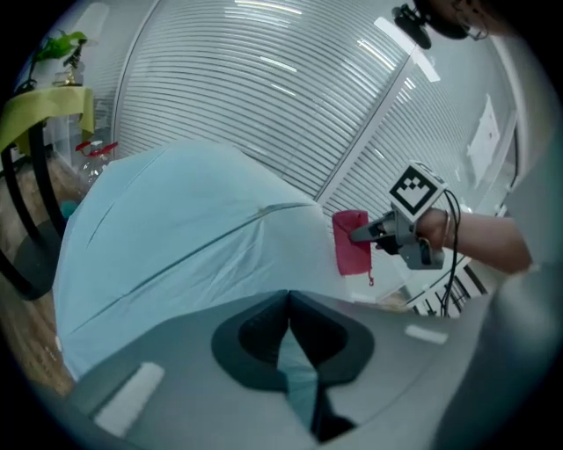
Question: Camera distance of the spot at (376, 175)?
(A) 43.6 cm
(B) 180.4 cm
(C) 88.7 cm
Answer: (A)

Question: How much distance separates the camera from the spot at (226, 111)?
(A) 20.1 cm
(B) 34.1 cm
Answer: (B)

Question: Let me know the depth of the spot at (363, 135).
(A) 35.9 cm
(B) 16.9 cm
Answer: (A)

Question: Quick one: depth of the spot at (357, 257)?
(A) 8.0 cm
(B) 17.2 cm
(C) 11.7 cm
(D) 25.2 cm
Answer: (D)

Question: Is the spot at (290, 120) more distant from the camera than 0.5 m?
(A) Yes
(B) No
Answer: (B)

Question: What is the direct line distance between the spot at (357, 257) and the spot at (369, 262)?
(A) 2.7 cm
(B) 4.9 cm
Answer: (A)

